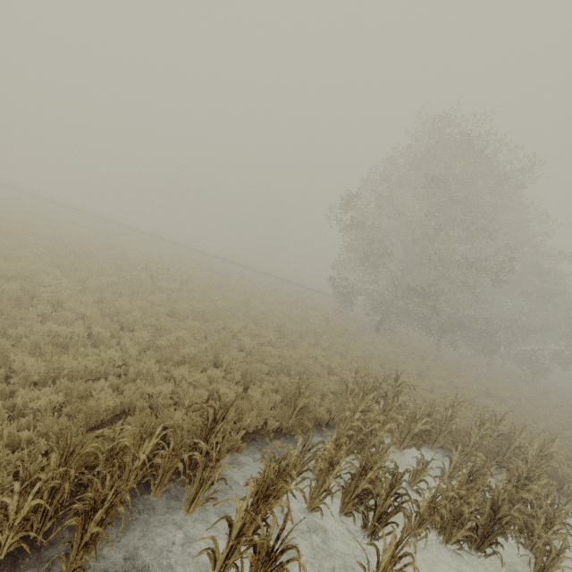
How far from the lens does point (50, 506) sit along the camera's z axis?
3.52 metres

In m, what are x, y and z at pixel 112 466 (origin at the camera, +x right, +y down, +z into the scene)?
(-2.53, 2.63, 4.16)

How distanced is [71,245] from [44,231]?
298 centimetres

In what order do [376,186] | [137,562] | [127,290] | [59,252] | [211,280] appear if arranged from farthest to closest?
[376,186] → [211,280] → [59,252] → [127,290] → [137,562]

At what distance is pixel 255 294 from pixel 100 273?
34.6 ft

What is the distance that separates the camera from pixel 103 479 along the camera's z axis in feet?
13.7

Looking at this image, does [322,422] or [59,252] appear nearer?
[322,422]

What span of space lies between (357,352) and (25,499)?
49.7 ft

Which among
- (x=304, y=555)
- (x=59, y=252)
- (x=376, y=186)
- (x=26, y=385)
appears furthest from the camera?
(x=376, y=186)

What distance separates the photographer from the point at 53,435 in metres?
4.58

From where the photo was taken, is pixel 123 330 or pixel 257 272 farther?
pixel 257 272

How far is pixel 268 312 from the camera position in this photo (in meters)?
18.4

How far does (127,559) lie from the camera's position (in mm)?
3822

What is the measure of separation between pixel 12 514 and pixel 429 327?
80.4 feet

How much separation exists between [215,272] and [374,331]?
50.2ft

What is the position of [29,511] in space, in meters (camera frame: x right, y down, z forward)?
(-2.99, 2.62, 3.32)

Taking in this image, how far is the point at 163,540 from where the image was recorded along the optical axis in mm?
4215

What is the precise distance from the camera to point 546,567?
19.2 ft

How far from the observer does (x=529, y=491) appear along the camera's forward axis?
23.0 feet

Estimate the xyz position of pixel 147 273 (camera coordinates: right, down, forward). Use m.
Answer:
(-7.71, -0.72, 15.87)

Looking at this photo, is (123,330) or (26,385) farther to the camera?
(123,330)

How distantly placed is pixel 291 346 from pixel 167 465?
9.70m

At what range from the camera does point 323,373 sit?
455 inches
